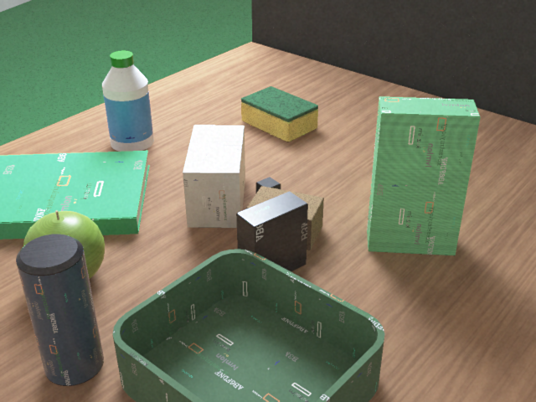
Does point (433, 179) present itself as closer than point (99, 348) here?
No

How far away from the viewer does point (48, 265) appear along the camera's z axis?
53.8 centimetres

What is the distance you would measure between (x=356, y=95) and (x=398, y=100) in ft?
1.409

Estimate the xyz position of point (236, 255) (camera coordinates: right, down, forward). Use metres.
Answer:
(-0.031, 0.053, 0.677)

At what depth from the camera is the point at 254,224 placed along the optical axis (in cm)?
67.6

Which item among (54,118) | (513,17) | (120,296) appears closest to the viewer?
(120,296)

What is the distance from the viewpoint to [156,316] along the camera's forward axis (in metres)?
0.628

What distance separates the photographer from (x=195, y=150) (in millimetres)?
813

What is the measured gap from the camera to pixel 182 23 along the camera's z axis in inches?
134.00

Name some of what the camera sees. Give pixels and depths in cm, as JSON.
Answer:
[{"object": "box", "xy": [275, 230], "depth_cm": 69.5}]

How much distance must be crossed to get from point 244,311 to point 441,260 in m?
0.233

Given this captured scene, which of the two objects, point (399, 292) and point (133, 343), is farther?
point (399, 292)

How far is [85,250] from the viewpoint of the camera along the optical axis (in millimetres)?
687

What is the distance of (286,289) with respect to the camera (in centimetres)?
65.7

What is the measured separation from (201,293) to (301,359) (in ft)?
0.388

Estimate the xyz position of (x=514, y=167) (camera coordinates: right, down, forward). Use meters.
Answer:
(0.334, -0.045, 0.927)

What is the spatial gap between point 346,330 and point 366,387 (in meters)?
0.062

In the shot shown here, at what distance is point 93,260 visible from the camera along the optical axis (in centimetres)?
69.7
